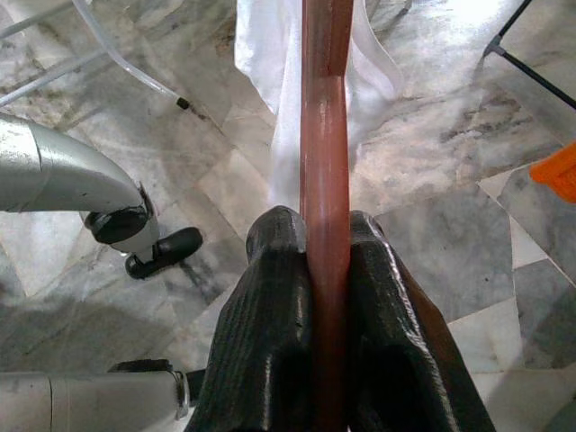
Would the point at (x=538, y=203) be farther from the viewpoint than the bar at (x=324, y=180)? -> Yes
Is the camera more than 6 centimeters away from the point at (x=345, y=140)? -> Yes
